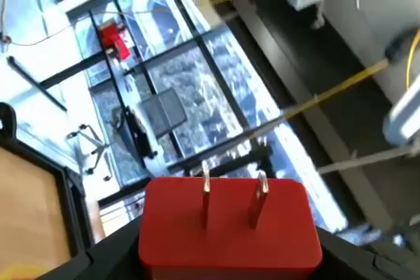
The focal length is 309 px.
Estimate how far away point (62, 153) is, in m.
2.693
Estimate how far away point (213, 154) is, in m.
3.606
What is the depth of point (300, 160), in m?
3.342
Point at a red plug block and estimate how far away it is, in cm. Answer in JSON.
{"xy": [227, 243], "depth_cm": 7.8}
